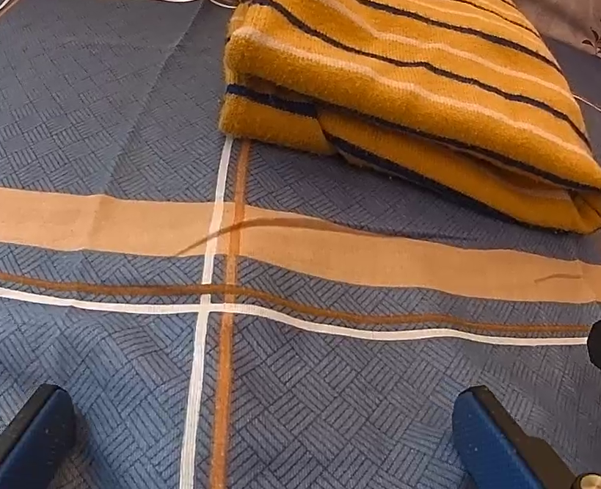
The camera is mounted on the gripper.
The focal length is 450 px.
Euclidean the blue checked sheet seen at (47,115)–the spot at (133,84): 0.05 m
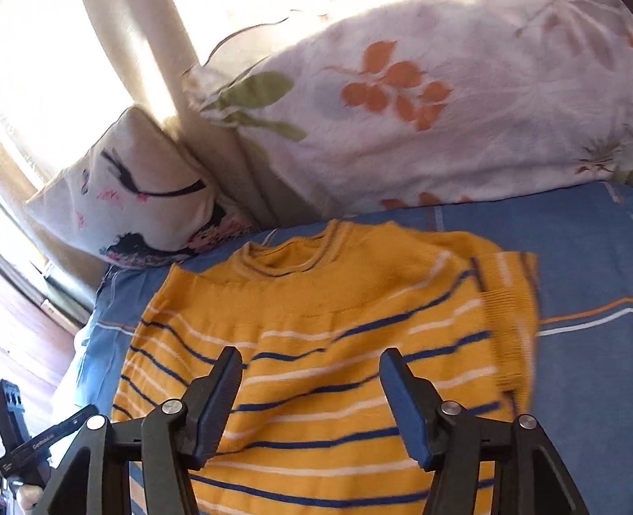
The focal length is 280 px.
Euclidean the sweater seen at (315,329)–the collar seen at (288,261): 0.11 m
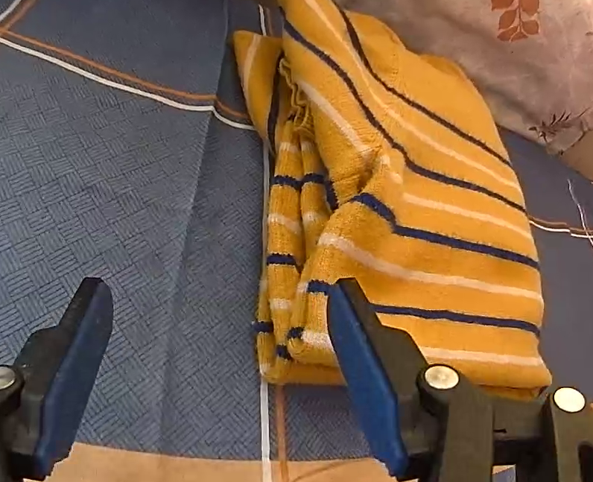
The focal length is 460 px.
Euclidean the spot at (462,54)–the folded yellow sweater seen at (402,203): 0.30 m
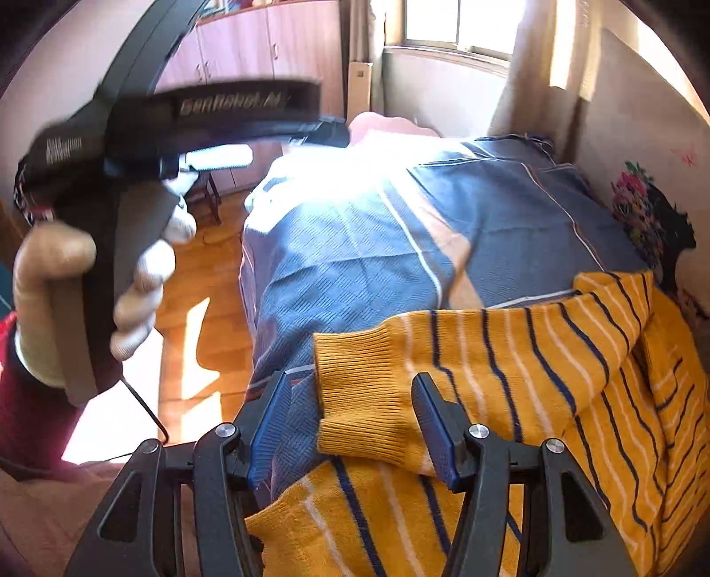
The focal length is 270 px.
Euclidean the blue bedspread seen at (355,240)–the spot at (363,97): 1.30 m
